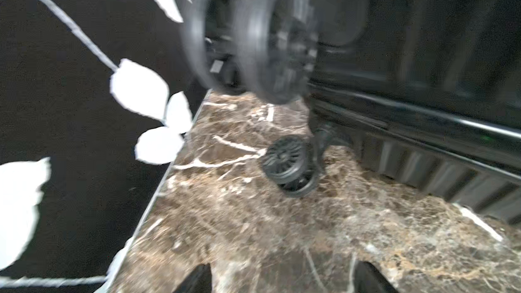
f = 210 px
Query: Please estimate the fingertips' distance from the black caster at (x=208, y=38). Roughly is fine.
Result: 0.11 m
